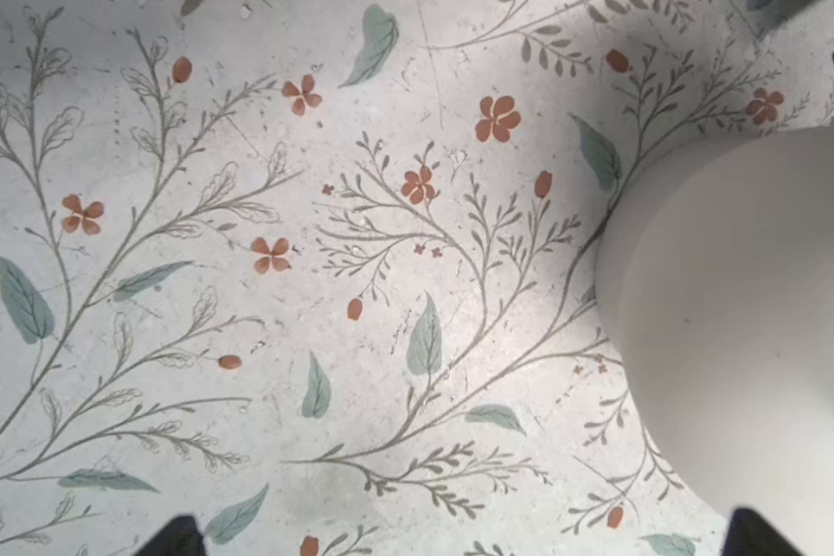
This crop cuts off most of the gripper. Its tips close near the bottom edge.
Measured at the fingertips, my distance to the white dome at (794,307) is 9.3 cm.
